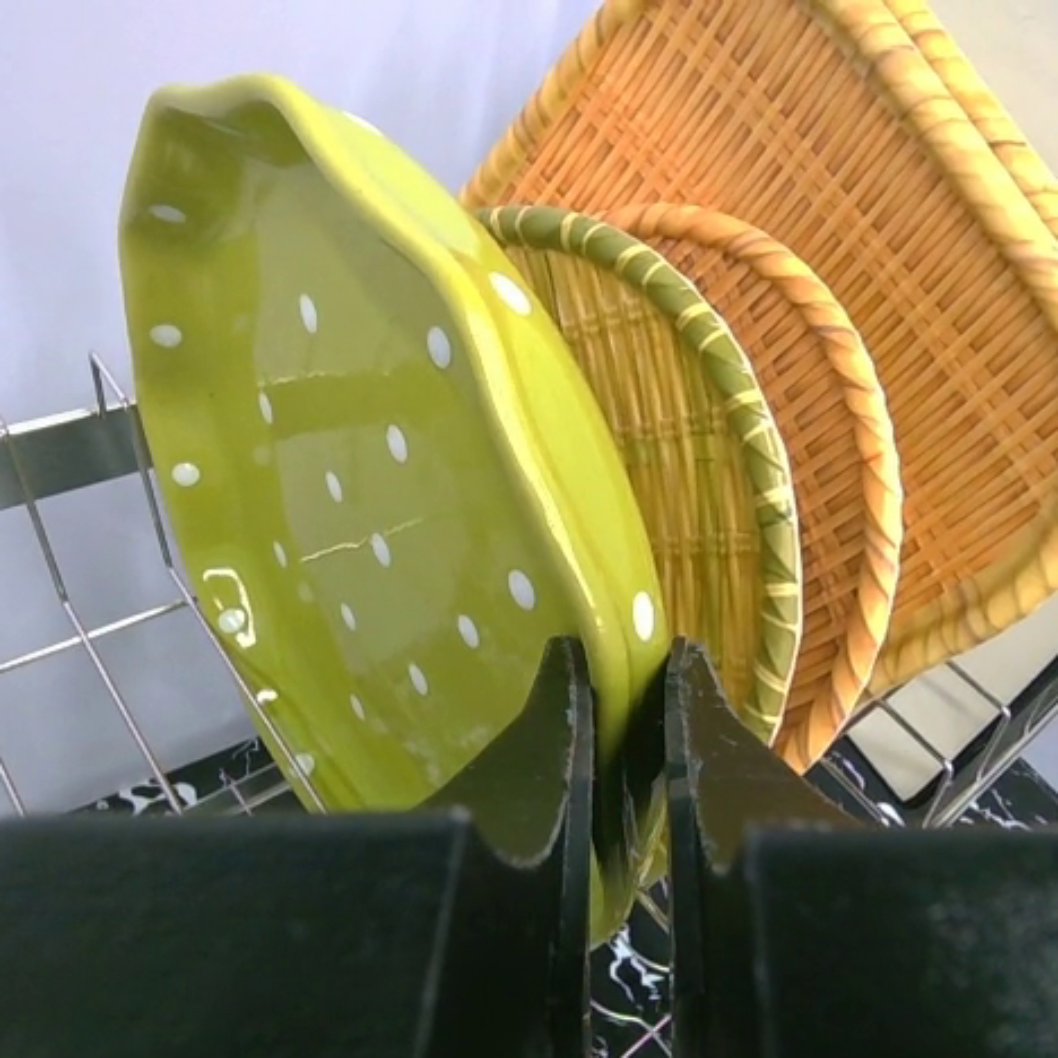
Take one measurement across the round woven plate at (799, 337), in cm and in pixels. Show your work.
Actual size ≈ 12.3 cm
Opposite edges: (714, 211), (866, 683)
Apparent size = √((866 - 714)² + (683 - 211)²) = 496 px
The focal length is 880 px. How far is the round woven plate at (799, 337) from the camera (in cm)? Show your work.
Distance = focal length × actual size / apparent size = 880 × 12.3 / 496 = 21.8 cm
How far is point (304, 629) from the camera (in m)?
0.24
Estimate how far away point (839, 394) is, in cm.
20.3
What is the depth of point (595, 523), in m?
0.13
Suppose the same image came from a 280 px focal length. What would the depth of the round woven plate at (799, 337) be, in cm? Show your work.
Distance = focal length × actual size / apparent size = 280 × 12.3 / 496 = 6.9 cm
